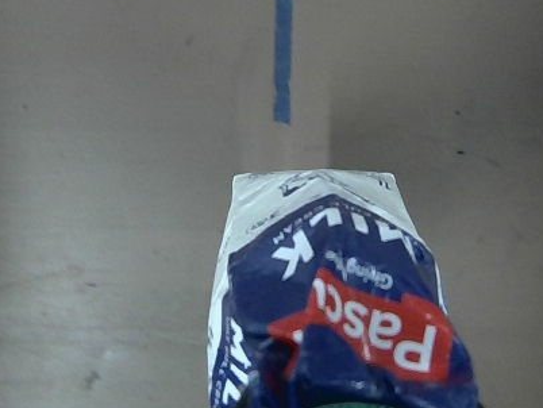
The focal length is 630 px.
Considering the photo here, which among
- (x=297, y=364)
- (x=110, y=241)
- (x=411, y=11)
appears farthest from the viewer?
(x=110, y=241)

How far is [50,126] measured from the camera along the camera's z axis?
1.248 feet

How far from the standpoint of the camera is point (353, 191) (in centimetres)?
21.7

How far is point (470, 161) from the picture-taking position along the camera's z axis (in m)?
0.376

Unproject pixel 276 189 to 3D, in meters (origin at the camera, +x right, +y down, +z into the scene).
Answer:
(0.002, -0.005, 0.225)

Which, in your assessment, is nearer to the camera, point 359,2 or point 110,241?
point 359,2

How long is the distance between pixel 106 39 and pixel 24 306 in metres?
0.172

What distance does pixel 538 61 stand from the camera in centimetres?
36.5

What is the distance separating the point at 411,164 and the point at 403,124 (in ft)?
0.080

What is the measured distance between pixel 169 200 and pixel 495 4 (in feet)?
0.747

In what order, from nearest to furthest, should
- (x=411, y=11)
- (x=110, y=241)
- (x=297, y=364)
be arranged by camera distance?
(x=297, y=364) → (x=411, y=11) → (x=110, y=241)

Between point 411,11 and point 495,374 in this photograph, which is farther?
point 495,374

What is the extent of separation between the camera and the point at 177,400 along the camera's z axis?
40.8cm

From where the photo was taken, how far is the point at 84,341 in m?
0.403

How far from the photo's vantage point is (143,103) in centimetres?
37.7

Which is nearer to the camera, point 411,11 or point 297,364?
point 297,364

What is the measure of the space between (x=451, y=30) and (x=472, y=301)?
168 millimetres

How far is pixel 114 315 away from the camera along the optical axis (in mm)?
399

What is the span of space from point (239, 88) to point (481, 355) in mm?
226

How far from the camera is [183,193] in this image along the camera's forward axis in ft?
1.264

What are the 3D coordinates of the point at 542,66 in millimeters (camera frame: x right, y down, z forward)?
(163, -82, 366)

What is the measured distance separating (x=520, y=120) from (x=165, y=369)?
269mm

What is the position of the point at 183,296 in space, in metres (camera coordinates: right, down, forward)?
(-0.055, 0.057, 0.396)
